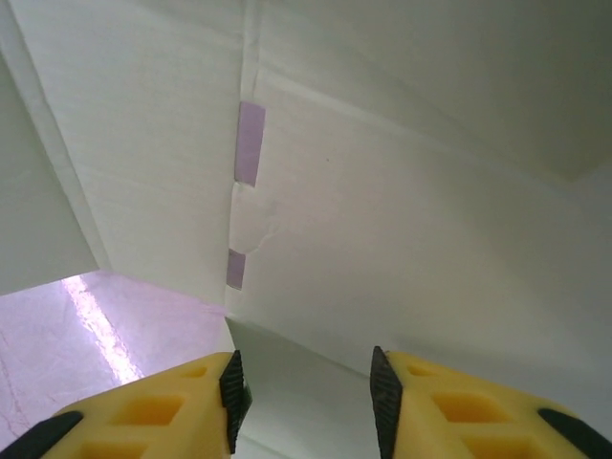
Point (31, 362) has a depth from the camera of 14 cm.
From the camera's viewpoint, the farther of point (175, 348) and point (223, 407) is point (175, 348).
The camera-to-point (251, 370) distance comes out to 13 cm.
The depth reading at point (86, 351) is 14 cm.
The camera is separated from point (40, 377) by 14 cm.
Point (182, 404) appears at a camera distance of 7 cm.
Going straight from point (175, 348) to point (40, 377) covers 5 cm.
